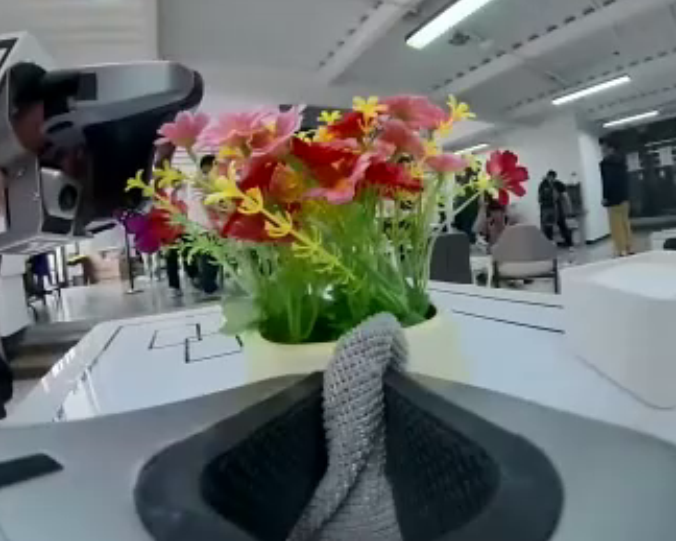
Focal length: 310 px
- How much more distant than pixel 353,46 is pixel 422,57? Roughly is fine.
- 0.4 m
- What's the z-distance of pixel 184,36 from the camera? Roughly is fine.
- 2.4 m
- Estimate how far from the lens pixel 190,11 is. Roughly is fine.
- 2.1 m
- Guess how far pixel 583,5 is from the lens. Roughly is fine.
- 2.0 m
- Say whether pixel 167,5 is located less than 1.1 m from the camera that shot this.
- no
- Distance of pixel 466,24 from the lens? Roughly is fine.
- 2.5 m
